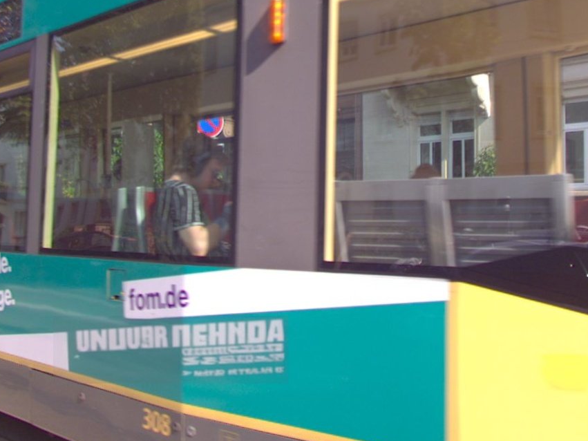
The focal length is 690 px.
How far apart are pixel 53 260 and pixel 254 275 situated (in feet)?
5.41

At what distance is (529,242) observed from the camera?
228cm

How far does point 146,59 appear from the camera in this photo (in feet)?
11.0

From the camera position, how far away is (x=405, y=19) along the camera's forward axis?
7.98 feet

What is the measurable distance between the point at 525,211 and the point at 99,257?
2.60 m

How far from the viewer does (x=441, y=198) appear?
7.66ft

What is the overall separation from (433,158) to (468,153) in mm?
126

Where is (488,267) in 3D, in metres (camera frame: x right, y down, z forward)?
(0.63, 0.14, 2.24)

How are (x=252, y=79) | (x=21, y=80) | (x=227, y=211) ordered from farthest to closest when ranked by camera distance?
(x=252, y=79) > (x=21, y=80) > (x=227, y=211)

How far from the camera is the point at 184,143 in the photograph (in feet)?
20.1

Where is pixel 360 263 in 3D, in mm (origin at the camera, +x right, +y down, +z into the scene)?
(249, 158, 2603)

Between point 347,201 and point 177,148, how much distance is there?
382 cm

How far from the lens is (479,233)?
2252 millimetres

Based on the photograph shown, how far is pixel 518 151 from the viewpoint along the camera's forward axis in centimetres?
223

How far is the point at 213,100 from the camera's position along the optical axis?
6.37 m

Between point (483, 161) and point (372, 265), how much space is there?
0.61m

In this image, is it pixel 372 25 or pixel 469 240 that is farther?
pixel 372 25

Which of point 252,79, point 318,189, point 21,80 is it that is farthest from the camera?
point 252,79

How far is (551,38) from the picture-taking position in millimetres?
4237

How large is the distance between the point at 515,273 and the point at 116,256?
6.54 feet

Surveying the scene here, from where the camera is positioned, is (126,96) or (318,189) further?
(126,96)

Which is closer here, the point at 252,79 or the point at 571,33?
the point at 571,33

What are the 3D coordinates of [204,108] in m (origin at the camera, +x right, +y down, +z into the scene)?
(-0.85, -1.04, 6.51)
